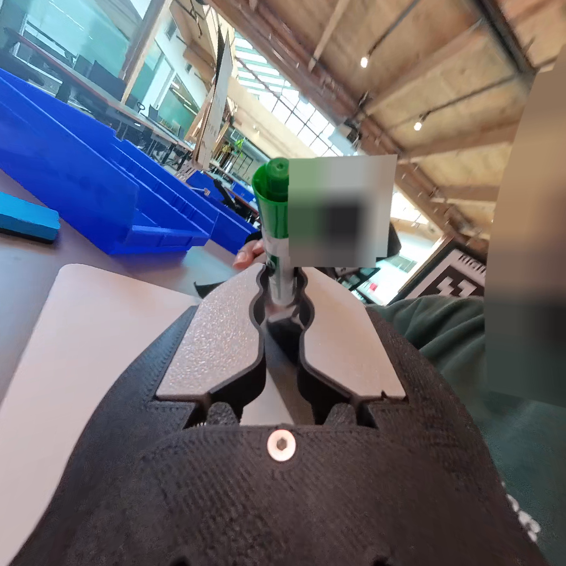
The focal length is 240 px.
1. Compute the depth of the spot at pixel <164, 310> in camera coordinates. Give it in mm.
About 286 millimeters.
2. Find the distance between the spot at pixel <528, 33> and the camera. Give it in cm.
About 206.0 centimeters.
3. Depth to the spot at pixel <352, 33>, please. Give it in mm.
About 3359 millimeters.
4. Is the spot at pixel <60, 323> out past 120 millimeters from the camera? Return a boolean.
True
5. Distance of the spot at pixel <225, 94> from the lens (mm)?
About 1077 millimeters.
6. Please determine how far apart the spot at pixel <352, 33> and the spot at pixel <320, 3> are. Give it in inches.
About 22.6 inches.
